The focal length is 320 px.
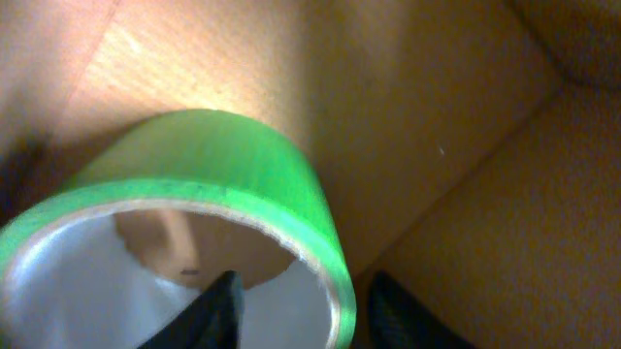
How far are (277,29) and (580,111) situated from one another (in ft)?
0.34

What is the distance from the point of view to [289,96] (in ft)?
0.37

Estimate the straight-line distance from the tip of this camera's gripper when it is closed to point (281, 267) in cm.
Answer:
4.4

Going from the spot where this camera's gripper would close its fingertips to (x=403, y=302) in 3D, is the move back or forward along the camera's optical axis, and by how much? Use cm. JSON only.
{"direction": "back", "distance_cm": 2.4}

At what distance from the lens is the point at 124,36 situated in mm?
99

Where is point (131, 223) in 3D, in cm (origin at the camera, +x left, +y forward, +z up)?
(6.8, 11.9, -1.8)

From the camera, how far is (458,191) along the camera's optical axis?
0.413ft

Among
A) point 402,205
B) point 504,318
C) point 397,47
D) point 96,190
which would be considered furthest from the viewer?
point 402,205

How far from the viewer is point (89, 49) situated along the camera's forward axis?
0.322ft

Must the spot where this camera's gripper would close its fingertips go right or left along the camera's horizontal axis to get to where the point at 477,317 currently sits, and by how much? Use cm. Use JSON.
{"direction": "right", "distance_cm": 5.0}

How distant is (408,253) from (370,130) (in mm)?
52

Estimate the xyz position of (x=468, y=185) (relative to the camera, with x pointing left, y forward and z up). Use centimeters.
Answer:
(-6.2, 12.3, -0.4)

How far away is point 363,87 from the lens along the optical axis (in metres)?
0.11

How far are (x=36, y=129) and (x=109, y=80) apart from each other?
0.088 ft

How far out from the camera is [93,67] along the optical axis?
0.10 m

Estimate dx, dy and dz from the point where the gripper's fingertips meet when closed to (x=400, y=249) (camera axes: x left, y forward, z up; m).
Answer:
(-0.038, 0.037, 0.002)

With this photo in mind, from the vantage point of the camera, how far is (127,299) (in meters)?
0.11

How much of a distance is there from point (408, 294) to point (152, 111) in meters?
0.10

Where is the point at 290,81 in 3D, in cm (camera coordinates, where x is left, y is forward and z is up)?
(0.7, 11.0, 3.3)

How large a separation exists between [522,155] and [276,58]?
0.09 meters

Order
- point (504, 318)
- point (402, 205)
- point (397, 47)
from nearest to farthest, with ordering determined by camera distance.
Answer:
point (504, 318), point (397, 47), point (402, 205)

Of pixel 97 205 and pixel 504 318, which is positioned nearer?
pixel 97 205

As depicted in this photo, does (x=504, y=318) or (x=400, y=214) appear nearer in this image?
(x=504, y=318)

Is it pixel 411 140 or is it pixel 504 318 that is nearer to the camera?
pixel 504 318

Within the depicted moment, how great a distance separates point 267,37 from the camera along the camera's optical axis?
0.339 feet

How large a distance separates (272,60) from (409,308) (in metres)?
0.09

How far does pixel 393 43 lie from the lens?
0.11 metres
